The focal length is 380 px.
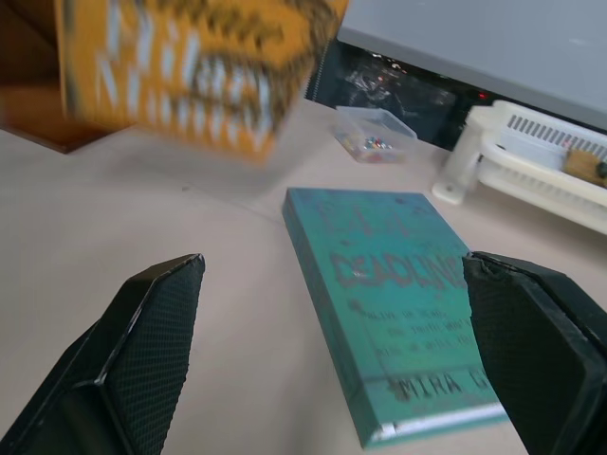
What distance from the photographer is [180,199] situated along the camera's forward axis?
369mm

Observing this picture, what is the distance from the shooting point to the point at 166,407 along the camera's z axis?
0.075 meters

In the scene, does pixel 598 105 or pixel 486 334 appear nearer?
pixel 486 334

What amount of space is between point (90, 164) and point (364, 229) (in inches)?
11.17

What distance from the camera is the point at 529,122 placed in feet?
1.857

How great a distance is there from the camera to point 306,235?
0.319m

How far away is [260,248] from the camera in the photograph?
0.338 meters

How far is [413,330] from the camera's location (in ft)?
0.844

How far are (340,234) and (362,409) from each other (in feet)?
0.490

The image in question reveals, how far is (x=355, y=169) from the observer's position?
50.4 cm

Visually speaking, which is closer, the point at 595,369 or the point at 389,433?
the point at 595,369

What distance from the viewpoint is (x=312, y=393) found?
23.6 cm

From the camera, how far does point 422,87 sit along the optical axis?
88.1cm

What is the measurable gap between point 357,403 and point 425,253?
157mm

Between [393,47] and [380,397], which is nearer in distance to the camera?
[380,397]

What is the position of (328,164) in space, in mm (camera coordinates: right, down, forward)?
(41, -82, 498)

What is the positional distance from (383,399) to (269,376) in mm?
72

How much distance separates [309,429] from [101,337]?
0.619ft

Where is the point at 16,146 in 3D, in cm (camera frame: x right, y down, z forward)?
(-28.6, -8.2, 37.9)

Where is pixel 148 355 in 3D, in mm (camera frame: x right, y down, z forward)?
(-27, 24, 68)

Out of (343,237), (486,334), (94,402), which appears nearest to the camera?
(94,402)

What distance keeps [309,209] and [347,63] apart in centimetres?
65.3

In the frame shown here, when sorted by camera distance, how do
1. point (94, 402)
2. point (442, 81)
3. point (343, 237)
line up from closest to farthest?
point (94, 402)
point (343, 237)
point (442, 81)
